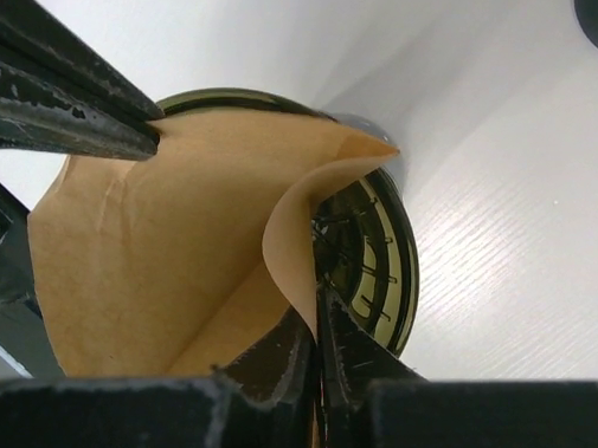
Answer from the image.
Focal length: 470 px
Of point 70,333 and point 394,23, the more remote from the camera is point 394,23.
Of point 239,86 and point 450,28, the more remote from the camera is point 239,86.
Of point 544,365 and point 109,89, the more remote from the camera is point 544,365.
The distance from the camera to point 218,1 is 0.321 m.
The 3D distance between point 544,365 and point 109,89 comes to 0.343 m.
